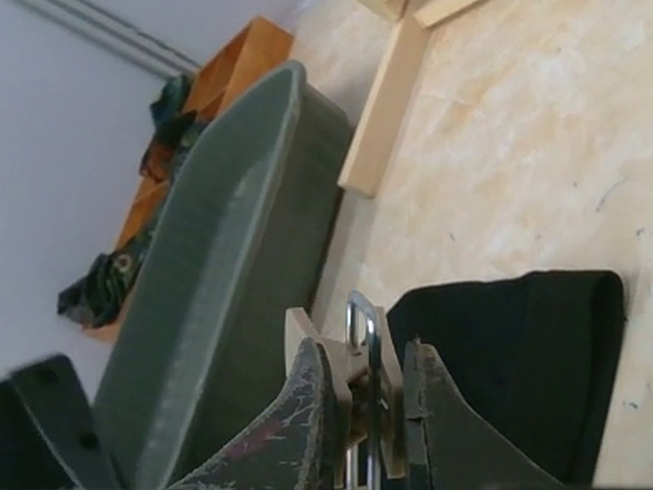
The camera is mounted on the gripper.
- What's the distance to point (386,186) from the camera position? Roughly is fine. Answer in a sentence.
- The image puts point (386,186) at a depth of 467mm.
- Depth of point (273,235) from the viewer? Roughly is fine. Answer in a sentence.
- The camera depth at point (273,235) is 467mm.
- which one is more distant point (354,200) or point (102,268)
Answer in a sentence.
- Between point (354,200) and point (102,268), the object deeper in the scene is point (102,268).
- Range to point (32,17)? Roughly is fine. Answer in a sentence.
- Judging by eye, point (32,17) is 935mm from the camera.
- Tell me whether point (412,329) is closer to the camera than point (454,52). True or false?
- True.
